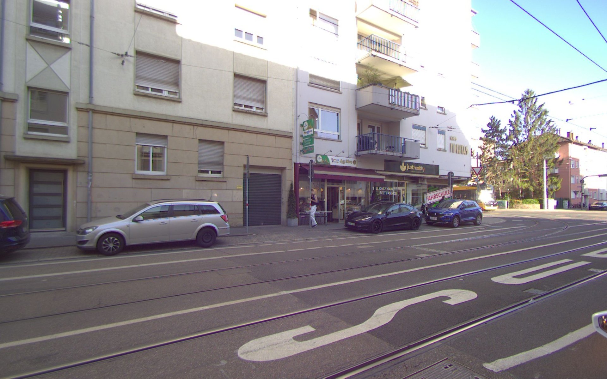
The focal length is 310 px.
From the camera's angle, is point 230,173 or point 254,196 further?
point 254,196

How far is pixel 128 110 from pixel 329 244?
371 inches

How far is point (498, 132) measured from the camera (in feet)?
192

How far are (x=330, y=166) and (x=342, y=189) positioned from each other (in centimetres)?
188

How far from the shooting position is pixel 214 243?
1059cm

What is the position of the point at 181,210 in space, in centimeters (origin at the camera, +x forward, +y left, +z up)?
(1000, 400, -58)

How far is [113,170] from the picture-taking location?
12.2 m

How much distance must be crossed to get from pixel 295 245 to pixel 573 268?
6827 millimetres

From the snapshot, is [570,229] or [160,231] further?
[570,229]

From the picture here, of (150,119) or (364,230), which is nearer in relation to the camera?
(150,119)

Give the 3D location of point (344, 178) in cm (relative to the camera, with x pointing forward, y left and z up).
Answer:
(1951, -243, 81)

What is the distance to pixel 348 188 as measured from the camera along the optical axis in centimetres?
1991

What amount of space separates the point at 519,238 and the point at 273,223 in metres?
10.6

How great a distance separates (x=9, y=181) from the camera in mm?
10505

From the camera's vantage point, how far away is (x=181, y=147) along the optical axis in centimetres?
1356

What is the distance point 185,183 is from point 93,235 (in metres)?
5.30

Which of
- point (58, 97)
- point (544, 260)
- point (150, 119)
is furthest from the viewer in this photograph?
point (58, 97)

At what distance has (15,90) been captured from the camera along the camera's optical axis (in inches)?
418

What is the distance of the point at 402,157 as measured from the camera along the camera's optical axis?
837 inches

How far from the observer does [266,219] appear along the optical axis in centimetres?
1626

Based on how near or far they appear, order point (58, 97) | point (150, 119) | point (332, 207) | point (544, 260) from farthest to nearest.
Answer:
point (332, 207) > point (58, 97) > point (150, 119) > point (544, 260)

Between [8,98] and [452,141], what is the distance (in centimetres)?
2611

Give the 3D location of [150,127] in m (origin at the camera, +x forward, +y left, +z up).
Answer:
(12.87, 6.43, 2.54)
